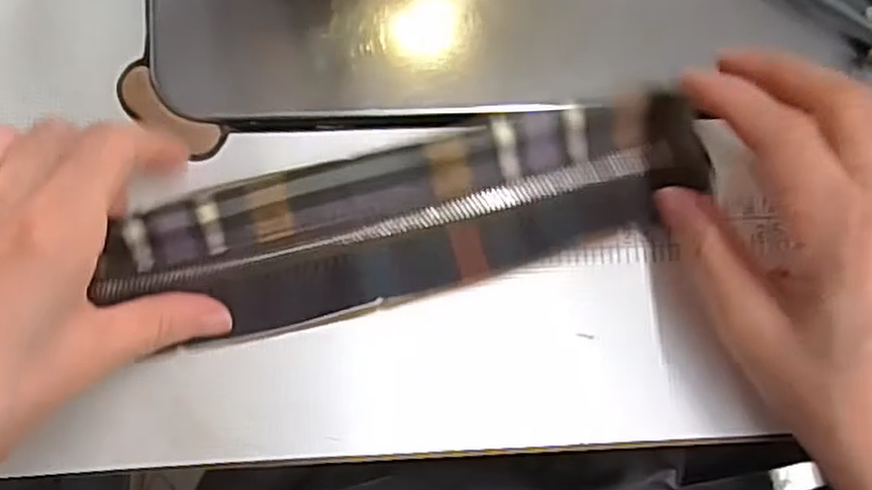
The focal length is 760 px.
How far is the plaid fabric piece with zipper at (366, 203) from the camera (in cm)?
27.4
